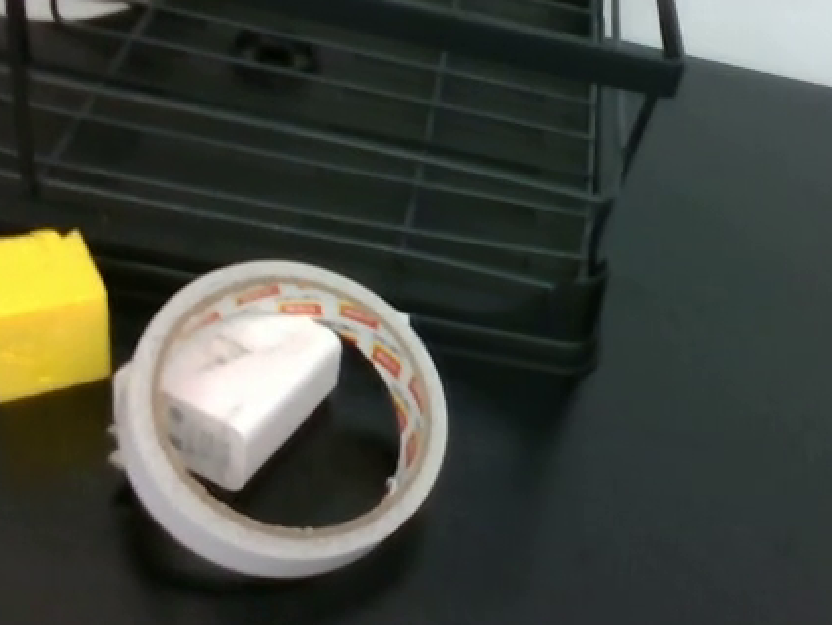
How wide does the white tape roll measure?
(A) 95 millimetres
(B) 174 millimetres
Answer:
(A)
